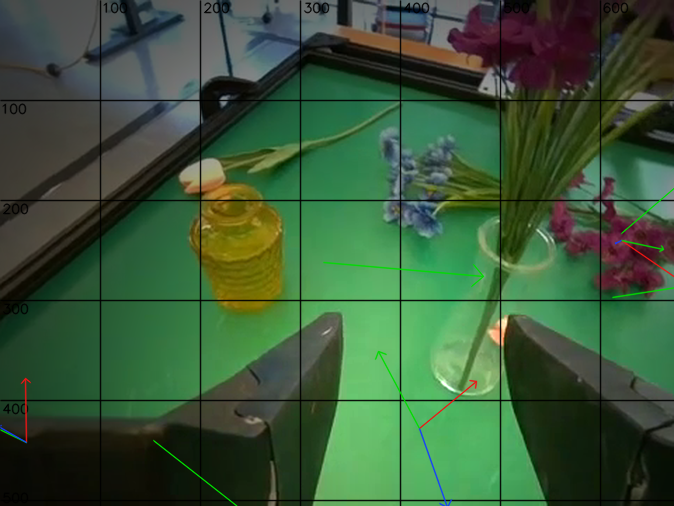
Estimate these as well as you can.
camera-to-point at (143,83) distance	2.455 m
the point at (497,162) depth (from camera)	0.571 m
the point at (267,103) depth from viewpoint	0.654 m
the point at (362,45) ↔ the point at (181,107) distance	1.776 m
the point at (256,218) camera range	0.365 m
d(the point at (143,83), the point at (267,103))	2.124 m
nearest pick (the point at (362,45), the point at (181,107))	The point at (362,45)
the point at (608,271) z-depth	0.422 m
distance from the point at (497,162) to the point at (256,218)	0.351 m
